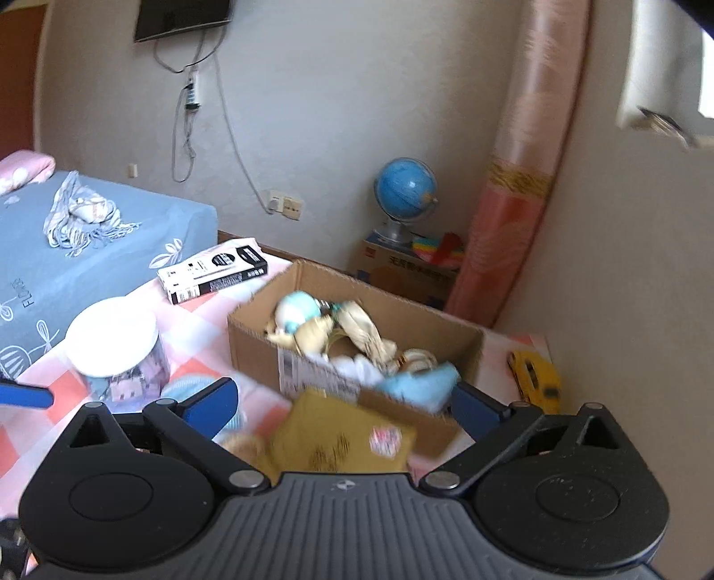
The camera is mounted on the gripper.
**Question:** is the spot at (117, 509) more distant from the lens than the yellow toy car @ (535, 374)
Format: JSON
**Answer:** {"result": false}

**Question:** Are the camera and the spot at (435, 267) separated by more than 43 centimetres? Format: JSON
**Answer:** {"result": true}

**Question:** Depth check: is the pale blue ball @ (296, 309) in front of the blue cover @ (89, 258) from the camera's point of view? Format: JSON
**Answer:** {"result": true}

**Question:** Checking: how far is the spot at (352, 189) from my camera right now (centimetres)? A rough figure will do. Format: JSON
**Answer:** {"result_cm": 124}

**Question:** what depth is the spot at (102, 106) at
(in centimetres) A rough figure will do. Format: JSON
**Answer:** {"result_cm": 143}

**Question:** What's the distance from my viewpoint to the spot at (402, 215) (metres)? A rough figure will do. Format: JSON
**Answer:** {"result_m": 1.05}

